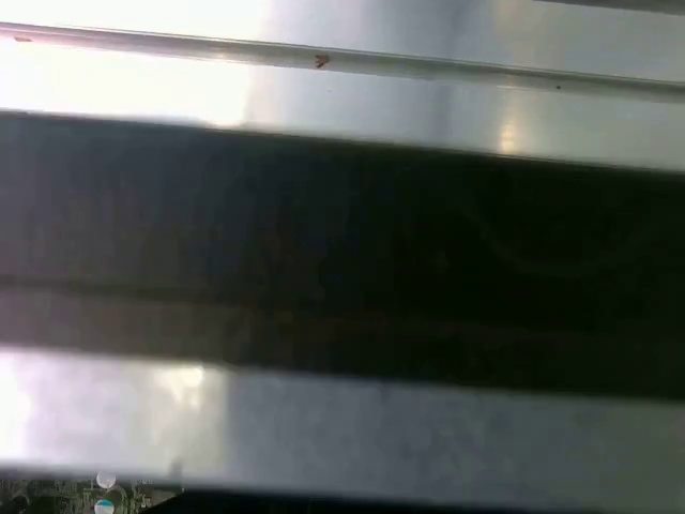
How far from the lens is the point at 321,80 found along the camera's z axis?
0.647ft

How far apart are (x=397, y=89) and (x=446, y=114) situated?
0.03 metres

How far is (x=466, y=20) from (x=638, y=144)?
0.10 meters

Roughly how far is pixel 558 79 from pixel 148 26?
19.3cm

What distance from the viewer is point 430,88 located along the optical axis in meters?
0.20

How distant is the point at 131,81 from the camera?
19.5cm

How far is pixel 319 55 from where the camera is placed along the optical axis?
196 mm

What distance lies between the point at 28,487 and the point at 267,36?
223 mm

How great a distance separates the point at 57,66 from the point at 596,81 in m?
0.25

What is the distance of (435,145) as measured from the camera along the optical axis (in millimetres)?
197

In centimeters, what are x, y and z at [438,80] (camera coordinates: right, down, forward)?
(4.5, -8.5, 19.8)

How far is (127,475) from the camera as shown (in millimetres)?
180

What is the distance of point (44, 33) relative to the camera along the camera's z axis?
19.1cm

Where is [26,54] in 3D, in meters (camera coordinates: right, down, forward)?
(-0.145, -0.095, 0.191)

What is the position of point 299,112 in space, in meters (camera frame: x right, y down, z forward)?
(-0.020, -0.070, 0.197)

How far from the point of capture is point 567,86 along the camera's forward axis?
19.9 centimetres

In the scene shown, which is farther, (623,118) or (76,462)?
(623,118)

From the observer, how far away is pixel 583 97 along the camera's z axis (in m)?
0.20

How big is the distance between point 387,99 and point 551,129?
0.08 m
